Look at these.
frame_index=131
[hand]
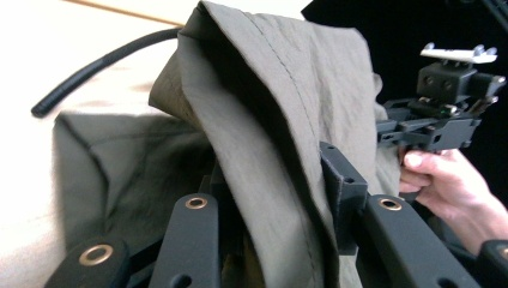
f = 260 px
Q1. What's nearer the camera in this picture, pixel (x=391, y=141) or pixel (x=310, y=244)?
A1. Pixel (x=310, y=244).

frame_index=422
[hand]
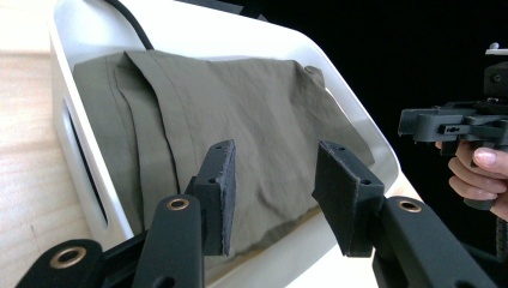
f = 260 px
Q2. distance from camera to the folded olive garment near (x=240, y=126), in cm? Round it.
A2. About 22 cm.

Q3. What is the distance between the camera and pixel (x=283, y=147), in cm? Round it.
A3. About 24 cm.

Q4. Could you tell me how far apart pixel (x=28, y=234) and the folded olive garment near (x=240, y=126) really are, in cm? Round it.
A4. About 16 cm.

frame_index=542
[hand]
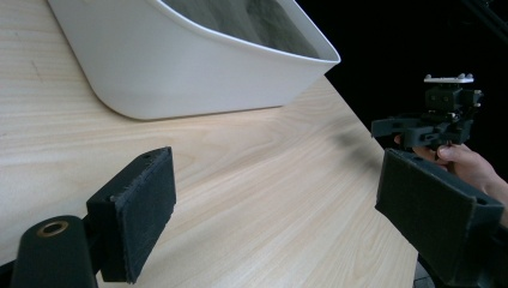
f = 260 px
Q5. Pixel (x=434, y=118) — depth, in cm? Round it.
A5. About 37 cm.

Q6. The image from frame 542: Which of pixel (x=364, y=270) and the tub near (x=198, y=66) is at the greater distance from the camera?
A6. Pixel (x=364, y=270).

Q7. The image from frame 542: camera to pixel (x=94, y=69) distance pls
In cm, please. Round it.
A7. About 18 cm.

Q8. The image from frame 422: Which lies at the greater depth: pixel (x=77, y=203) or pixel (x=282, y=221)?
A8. Pixel (x=282, y=221).

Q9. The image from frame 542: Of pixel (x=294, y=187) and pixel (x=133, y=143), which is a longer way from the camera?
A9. Pixel (x=294, y=187).

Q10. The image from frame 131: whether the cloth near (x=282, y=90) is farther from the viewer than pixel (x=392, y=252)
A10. Yes.

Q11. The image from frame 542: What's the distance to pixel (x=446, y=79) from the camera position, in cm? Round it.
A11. About 36 cm.

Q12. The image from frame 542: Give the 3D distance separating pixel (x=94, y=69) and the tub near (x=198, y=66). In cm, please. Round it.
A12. About 7 cm.

